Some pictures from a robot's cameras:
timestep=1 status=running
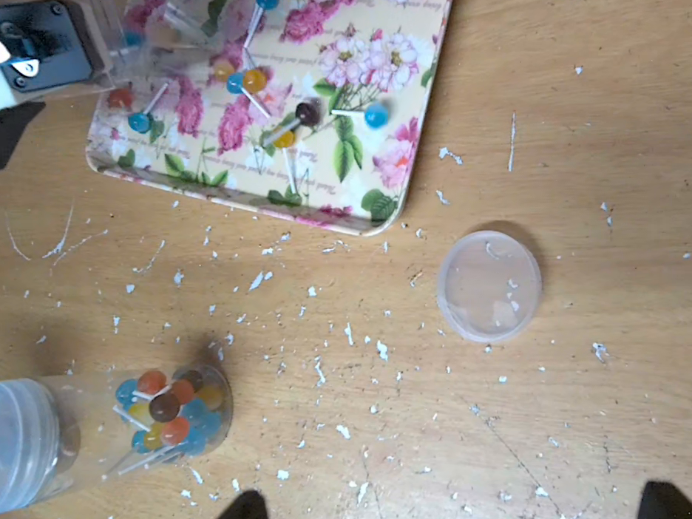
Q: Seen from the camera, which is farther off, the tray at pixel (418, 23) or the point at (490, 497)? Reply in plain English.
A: The farther one is the tray at pixel (418, 23).
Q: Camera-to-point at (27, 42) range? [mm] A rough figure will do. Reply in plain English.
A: Somewhere near 228 mm.
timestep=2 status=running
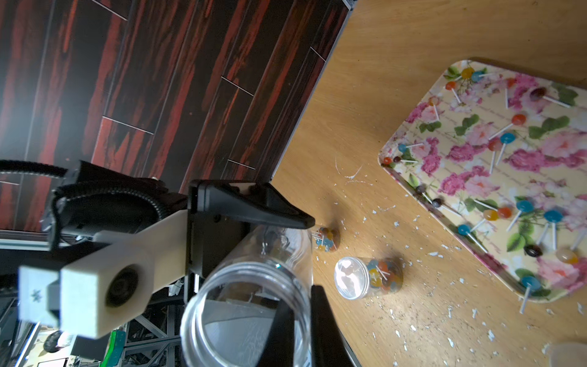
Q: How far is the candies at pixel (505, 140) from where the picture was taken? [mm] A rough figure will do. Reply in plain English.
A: That's 292 mm.
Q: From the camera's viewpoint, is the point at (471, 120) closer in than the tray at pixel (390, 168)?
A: Yes
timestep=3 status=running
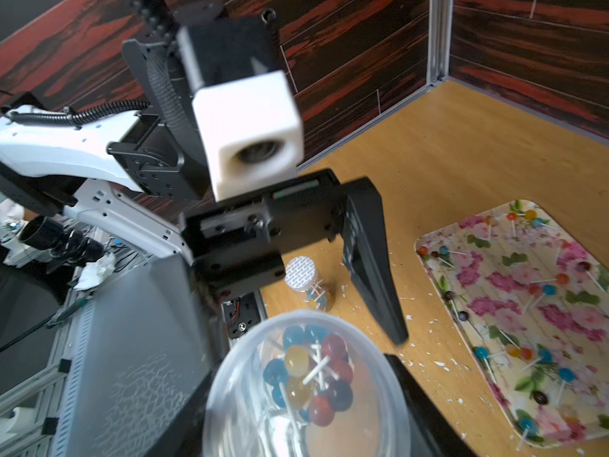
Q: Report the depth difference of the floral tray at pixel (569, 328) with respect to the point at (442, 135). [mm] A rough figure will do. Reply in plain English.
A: Approximately -274 mm.
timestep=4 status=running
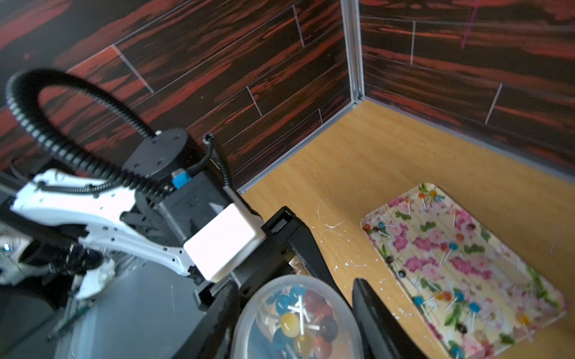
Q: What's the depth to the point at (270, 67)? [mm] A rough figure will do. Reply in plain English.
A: Roughly 640 mm from the viewpoint.
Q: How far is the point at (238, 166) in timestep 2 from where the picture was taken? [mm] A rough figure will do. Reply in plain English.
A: Depth: 769 mm.
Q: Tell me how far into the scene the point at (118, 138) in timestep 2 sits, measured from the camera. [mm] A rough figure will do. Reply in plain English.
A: It's roughly 564 mm from the lens.
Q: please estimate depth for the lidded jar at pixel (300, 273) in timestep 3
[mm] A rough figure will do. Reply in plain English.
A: Its depth is about 406 mm.
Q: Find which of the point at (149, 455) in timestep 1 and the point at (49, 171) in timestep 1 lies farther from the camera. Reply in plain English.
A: It would be the point at (49, 171) in timestep 1.
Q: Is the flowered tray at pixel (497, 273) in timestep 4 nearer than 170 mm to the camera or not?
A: No
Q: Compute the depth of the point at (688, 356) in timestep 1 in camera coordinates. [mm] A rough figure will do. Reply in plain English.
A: Estimated at 202 mm.
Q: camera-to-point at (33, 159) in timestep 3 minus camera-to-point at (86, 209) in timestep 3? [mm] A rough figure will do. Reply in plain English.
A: Looks like -87 mm.
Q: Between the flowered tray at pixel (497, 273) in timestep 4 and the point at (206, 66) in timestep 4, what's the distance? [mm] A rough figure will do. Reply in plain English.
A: The distance is about 791 mm.
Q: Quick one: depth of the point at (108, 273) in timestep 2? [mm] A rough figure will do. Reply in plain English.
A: Around 93 mm.
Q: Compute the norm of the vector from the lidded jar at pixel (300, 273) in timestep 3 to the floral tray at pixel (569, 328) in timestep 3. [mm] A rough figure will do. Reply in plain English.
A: Best guess: 372 mm.
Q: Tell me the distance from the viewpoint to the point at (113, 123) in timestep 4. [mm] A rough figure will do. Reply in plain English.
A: It's 507 mm away.
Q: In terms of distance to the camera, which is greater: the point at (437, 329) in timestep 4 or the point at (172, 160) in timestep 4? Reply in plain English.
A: The point at (437, 329) in timestep 4 is more distant.
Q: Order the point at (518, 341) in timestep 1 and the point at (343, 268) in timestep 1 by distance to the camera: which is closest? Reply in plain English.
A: I'd say the point at (518, 341) in timestep 1.
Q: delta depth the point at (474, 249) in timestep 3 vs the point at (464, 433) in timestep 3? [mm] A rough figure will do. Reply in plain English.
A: Roughly 118 mm.
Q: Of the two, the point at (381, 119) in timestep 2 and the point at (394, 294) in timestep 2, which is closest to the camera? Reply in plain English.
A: The point at (394, 294) in timestep 2 is in front.
